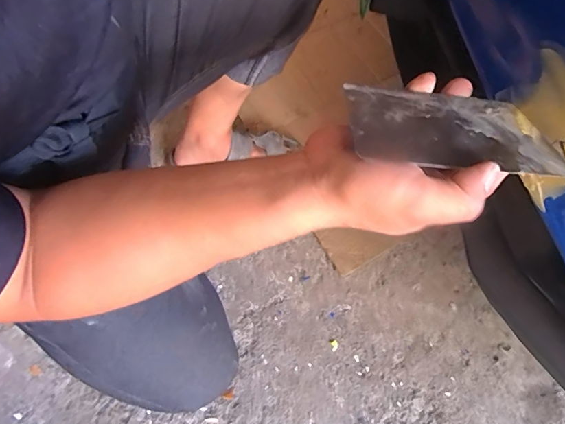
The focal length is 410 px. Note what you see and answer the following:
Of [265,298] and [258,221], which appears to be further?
[265,298]

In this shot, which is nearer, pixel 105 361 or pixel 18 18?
pixel 18 18

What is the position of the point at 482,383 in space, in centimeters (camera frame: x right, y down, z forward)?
(31.8, 27.2, 63.3)

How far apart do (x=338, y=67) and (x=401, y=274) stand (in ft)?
1.529

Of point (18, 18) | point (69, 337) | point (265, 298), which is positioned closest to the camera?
point (18, 18)

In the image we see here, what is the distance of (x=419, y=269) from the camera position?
28.20 inches

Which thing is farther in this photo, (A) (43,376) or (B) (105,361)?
(A) (43,376)

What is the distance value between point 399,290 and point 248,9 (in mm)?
495

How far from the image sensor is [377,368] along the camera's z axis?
0.647m

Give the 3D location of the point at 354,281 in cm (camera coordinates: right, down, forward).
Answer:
(12.5, 12.0, 70.0)

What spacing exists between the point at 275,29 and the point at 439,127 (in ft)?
0.981

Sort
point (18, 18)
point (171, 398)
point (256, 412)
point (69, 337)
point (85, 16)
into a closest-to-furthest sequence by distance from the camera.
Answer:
point (18, 18)
point (85, 16)
point (69, 337)
point (171, 398)
point (256, 412)

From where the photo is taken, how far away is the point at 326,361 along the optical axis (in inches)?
25.68

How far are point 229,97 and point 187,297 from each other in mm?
294

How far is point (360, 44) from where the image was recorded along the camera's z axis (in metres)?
0.934

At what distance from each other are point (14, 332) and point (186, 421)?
32.5 cm

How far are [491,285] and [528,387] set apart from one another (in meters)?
0.318

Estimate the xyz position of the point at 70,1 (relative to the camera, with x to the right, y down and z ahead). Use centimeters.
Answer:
(-13.3, -13.3, 26.6)

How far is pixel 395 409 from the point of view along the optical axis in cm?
62.1

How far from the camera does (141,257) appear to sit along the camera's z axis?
26.2 cm

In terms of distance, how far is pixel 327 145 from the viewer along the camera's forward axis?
0.250m

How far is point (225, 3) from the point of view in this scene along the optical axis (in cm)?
44.8

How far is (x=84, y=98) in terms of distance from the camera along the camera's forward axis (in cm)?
31.8
